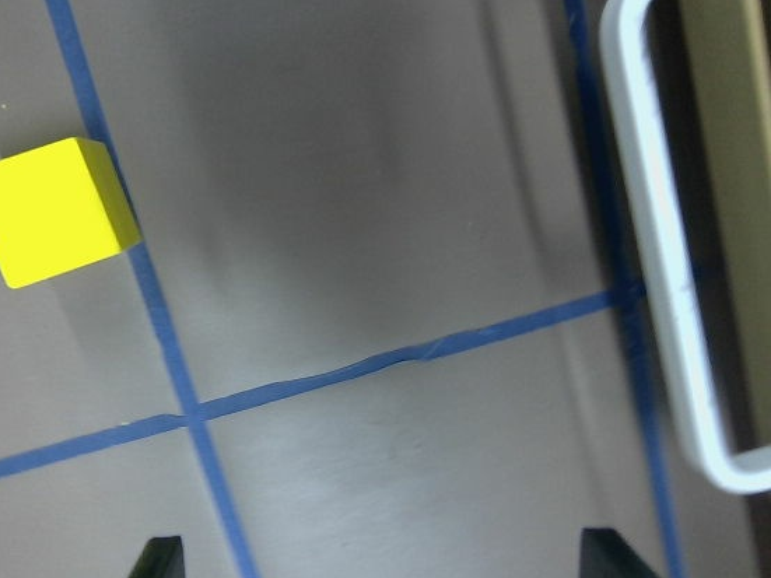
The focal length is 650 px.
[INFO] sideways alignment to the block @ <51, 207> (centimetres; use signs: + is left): +12.9
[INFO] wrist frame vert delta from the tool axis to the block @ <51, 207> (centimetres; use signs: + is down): -8.9
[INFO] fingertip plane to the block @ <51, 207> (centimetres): 12.1
